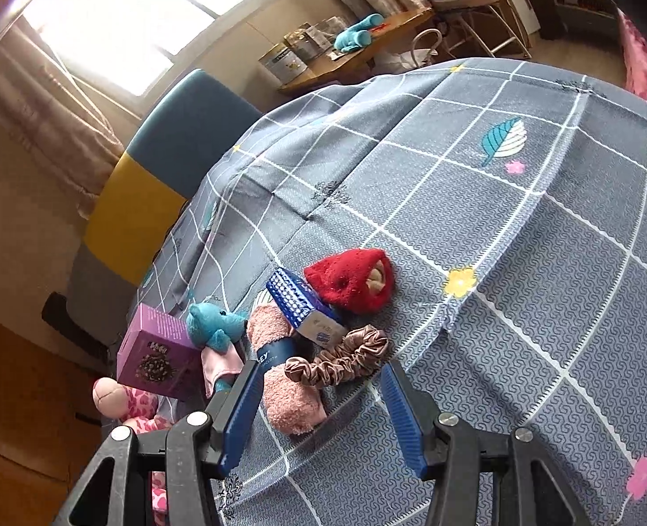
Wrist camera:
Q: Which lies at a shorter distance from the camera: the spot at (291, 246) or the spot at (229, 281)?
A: The spot at (291, 246) is closer.
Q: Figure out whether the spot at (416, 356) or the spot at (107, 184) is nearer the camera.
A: The spot at (416, 356), by the look of it.
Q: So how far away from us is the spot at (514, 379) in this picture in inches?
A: Looks like 4.7 in.
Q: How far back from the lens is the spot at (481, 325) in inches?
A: 6.0 in, roughly.
